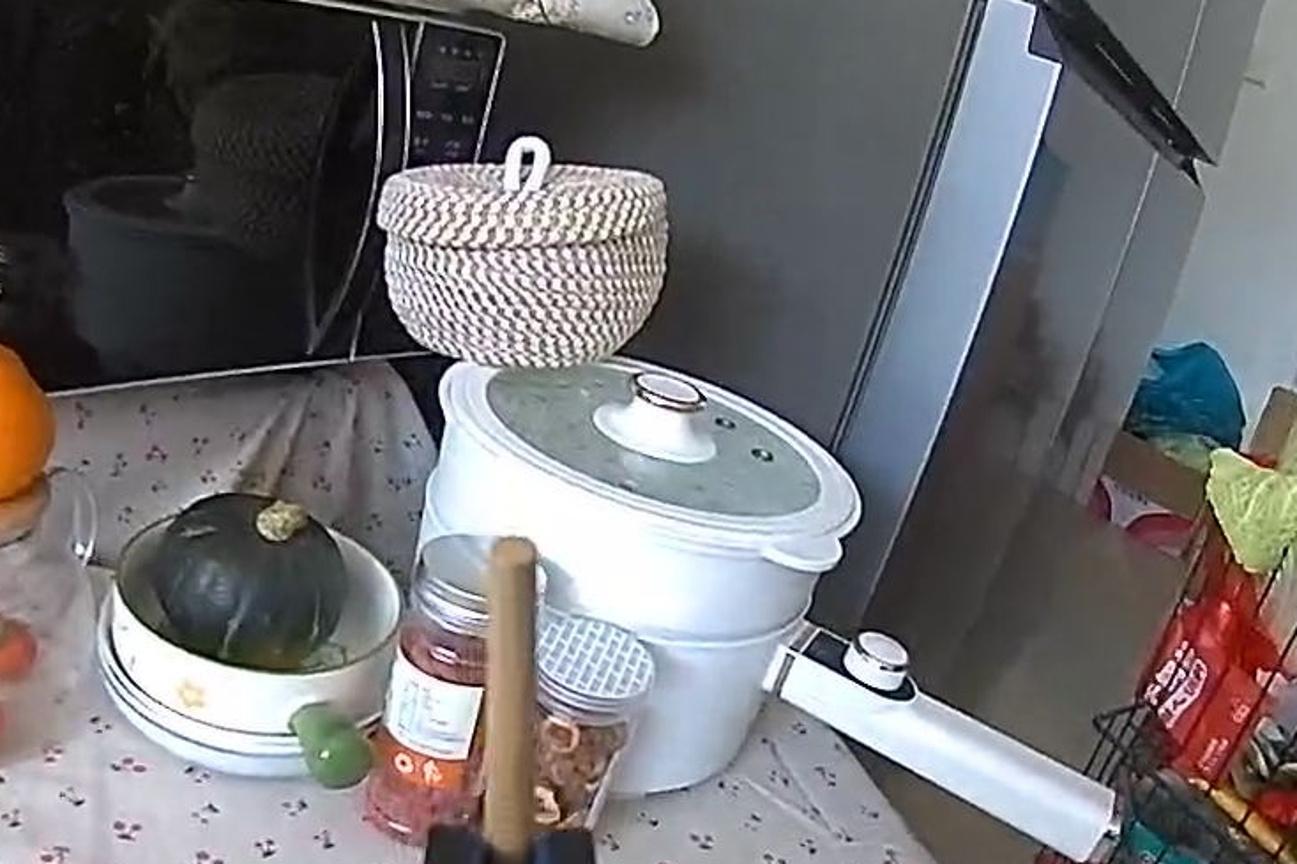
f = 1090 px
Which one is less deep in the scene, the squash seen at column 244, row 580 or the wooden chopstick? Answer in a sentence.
The wooden chopstick is nearer.
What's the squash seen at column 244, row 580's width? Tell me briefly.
Somewhere near 9.9 centimeters.
